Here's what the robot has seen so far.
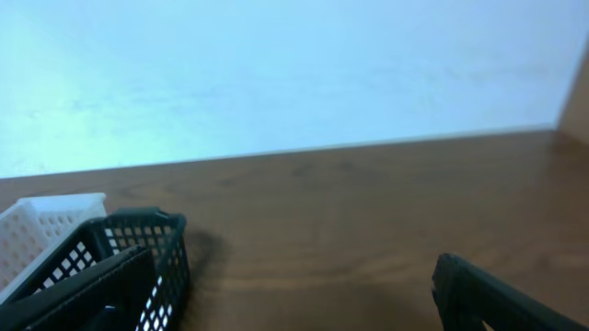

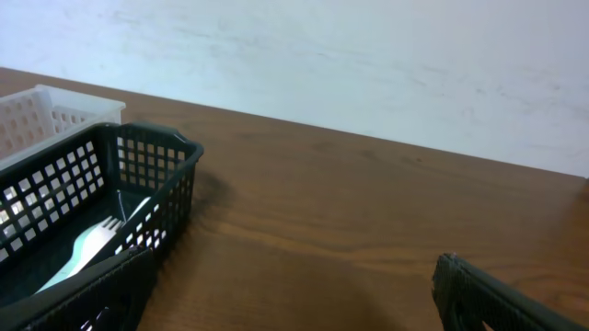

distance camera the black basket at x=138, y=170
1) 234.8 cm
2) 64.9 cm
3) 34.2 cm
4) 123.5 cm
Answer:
3
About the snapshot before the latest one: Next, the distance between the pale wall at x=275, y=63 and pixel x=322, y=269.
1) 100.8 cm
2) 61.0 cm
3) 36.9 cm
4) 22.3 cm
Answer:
3
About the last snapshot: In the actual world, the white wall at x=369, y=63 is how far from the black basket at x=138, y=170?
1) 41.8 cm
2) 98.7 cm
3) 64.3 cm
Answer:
1
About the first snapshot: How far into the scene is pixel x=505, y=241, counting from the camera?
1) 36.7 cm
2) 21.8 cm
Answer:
1
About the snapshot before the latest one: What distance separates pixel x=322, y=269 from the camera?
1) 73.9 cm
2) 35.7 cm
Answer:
2
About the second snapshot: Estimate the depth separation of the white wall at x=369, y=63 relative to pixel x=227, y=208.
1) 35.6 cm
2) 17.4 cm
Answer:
2
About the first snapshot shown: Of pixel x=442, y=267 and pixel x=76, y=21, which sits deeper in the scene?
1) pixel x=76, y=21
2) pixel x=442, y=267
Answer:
1
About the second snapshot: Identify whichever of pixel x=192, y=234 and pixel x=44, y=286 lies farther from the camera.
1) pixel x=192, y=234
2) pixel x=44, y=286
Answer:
1
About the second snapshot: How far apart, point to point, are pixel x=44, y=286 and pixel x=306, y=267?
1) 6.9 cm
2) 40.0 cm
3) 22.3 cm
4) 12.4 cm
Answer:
3
